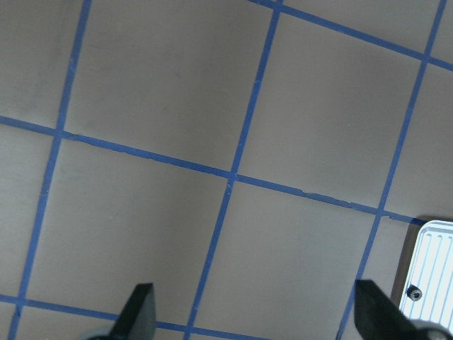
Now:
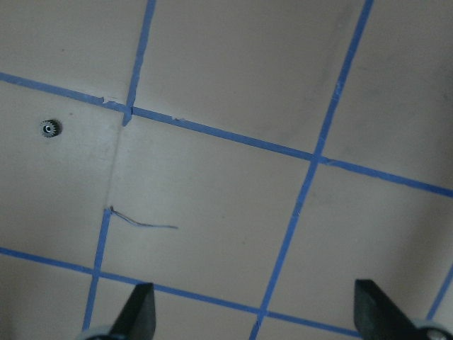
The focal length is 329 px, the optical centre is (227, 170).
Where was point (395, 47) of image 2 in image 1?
[122, 28]
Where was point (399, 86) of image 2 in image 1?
[131, 63]
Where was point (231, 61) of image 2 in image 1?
out of view
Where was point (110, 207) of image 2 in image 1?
out of view
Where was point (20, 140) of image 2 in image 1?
out of view
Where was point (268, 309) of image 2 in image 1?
[27, 297]
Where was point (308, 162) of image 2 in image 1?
[51, 137]
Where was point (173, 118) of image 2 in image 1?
out of view
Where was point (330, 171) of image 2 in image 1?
[75, 146]
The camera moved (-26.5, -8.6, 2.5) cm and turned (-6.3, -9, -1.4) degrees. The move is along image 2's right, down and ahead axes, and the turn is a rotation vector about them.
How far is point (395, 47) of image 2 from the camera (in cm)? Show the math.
Match in image 1: (122, 28)
Lens distortion: small
Without the rotation = (122, 28) rotated by (6.3, 9, 1.4) degrees = (176, -13)
Parallax in x = 176 - 395 = -219 px
Pixels from centre = 176 - 227 = -51 px
Depth = (focal length × move right - pixels from centre × move ahead) / parallax = (329 × (-26.5) - (-51) × 2.5) / (-219) = (-8718.5 - (-127.5)) / (-219) = -8591 / (-219) = 39.2 cm
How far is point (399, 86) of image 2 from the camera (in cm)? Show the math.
Match in image 1: (131, 63)
Lens distortion: small
Without the rotation = (131, 63) rotated by (6.3, 9, 1.4) degrees = (185, 24)
Parallax in x = 185 - 399 = -214 px
Pixels from centre = 185 - 227 = -42 px
Depth = (focal length × move right - pixels from centre × move ahead) / parallax = (329 × (-26.5) - (-42) × 2.5) / (-214) = (-8718.5 - (-105)) / (-214) = -8613.5 / (-214) = 40.2 cm
